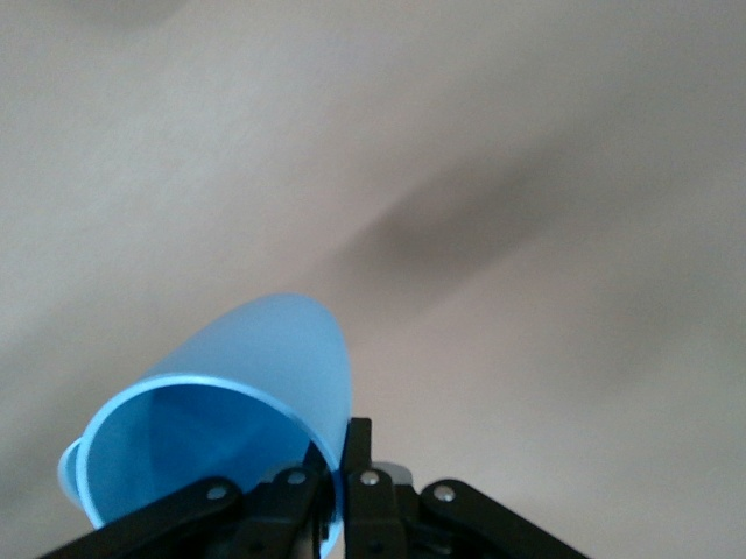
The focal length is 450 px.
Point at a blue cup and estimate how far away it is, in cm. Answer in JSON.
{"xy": [234, 407], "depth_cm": 19.9}
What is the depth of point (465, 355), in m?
0.410
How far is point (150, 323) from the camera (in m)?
0.381
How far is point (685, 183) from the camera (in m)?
0.365
